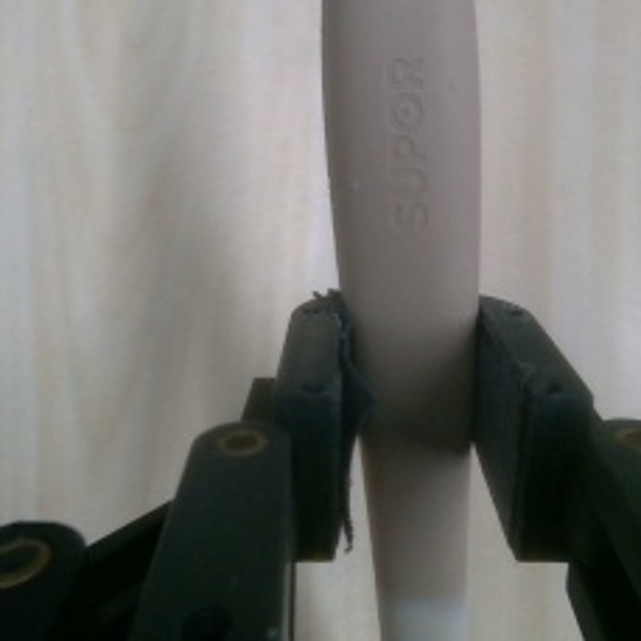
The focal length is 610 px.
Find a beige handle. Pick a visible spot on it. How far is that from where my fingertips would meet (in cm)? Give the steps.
Where the fingertips would meet: pixel (399, 340), depth ≈ 11.2 cm
Beige handle: pixel (398, 20), depth ≈ 8.2 cm
Ahead = object depth - fingertip depth = 8.2 - 11.2 = -3.0 cm
Right of the fingertips ≈ -0.2 cm
Down from the fingertips ≈ -4.5 cm
Straight-line distance = √(ahead² + right² + down²) = √((-3.0)² + (-0.2)² + (-4.5)²) = 5.4 cm
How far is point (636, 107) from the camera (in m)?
0.212
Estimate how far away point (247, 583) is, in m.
0.051
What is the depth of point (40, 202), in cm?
15.1
